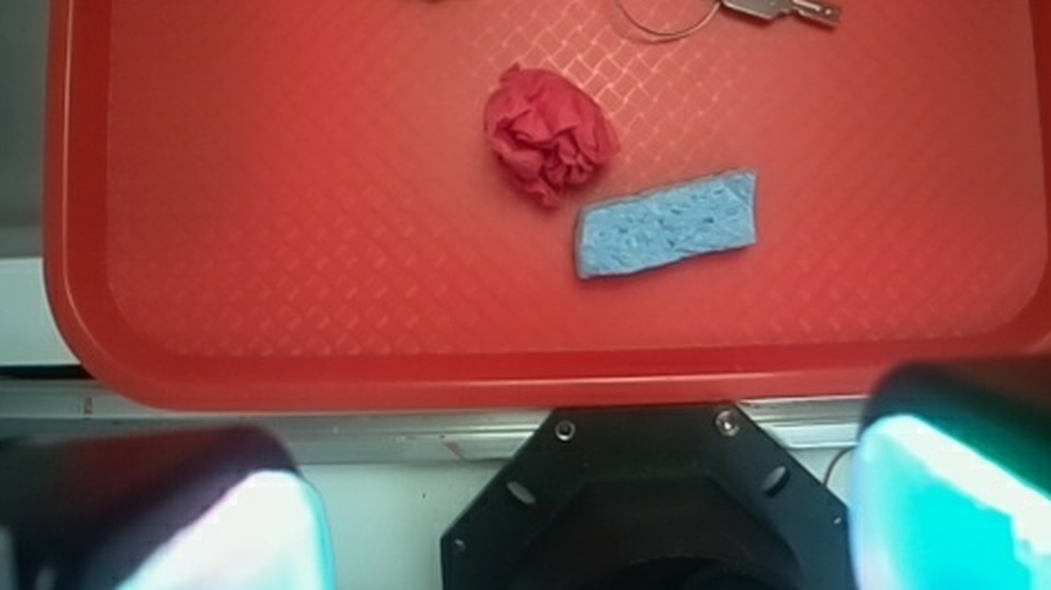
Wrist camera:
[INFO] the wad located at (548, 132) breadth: 0.047 m
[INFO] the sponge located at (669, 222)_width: 0.027 m
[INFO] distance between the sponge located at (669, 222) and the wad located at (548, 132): 0.055 m
